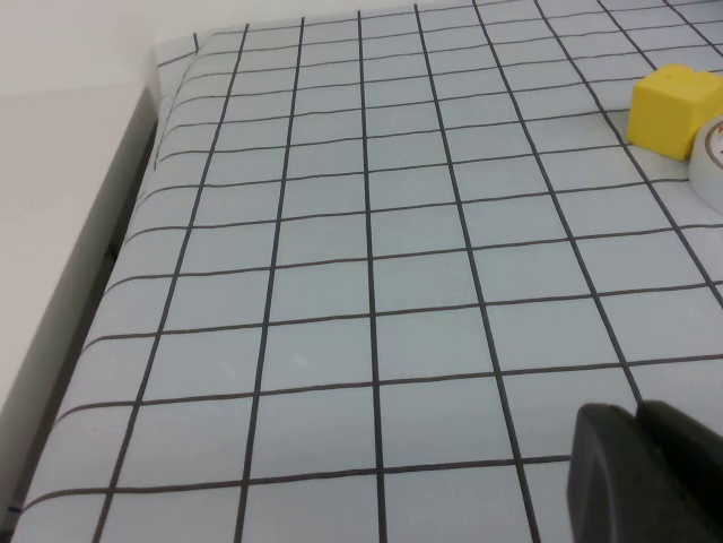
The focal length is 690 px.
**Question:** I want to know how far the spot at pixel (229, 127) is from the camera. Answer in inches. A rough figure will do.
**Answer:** Around 18 inches.

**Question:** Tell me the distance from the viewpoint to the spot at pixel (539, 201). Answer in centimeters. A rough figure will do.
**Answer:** 35 centimeters from the camera.

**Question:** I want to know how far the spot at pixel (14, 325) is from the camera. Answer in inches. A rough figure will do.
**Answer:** Around 15 inches.

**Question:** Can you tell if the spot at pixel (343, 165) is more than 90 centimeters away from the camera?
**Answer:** No

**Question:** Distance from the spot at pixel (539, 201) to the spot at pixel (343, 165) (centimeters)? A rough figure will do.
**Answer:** Looks like 11 centimeters.

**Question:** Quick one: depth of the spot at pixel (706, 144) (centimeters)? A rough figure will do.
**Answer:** Depth: 35 centimeters.

